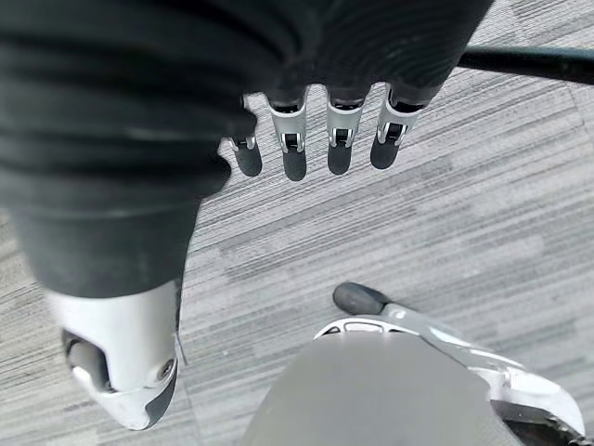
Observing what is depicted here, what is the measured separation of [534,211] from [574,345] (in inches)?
9.23

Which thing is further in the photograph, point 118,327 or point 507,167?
point 507,167

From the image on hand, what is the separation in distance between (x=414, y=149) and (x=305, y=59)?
1.862 feet

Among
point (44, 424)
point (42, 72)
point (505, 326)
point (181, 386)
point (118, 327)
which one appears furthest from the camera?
point (44, 424)

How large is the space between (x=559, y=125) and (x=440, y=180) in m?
0.215

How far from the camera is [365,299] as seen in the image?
1.785 feet

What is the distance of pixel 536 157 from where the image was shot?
20.03 inches

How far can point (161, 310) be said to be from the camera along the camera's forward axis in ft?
0.252

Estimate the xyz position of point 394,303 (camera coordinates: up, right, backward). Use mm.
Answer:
(-125, 211, -550)

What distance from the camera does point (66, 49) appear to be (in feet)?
0.119

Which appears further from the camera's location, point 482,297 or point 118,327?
point 482,297

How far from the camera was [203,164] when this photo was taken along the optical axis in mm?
62

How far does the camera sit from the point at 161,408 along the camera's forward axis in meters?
0.130

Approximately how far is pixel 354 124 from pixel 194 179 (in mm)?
121

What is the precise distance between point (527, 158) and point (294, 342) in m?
0.545

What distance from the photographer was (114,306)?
66 mm

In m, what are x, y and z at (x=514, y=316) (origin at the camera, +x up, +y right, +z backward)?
(-0.137, 0.403, -0.505)

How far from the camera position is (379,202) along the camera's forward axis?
564 mm

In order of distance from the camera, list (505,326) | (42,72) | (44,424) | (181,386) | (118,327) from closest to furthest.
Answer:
(42,72) → (118,327) → (505,326) → (181,386) → (44,424)

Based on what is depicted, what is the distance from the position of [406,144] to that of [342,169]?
1.364ft

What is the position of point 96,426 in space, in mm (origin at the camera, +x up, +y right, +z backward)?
(-463, -457, -713)

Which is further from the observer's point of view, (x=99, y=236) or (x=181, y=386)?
(x=181, y=386)

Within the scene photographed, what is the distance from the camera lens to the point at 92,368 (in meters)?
0.084
